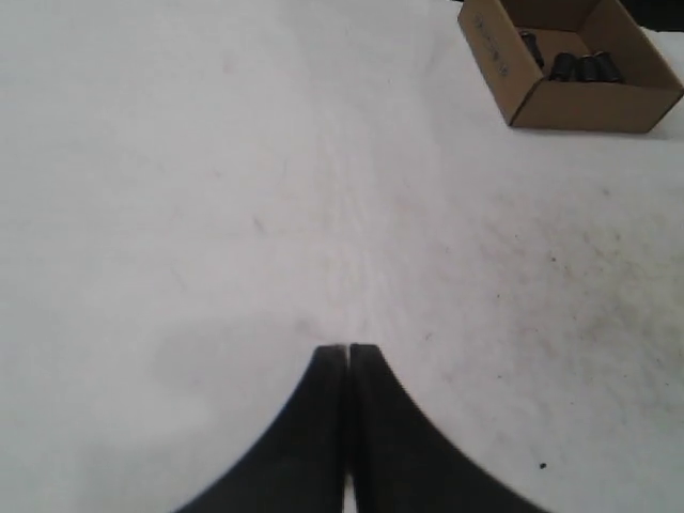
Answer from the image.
The extra depth of the spot at pixel [181, 100] over the spot at pixel [156, 446] is 13.5 centimetres.
The range from the camera to the box seen at [581, 102] is 43.9 centimetres.
The camera sees the spot at pixel [332, 117] at a depth of 40.9 centimetres.
The estimated depth of the spot at pixel [301, 222] from the camera is 34.2 centimetres.
The depth of the spot at pixel [356, 363] is 10.3 centimetres.
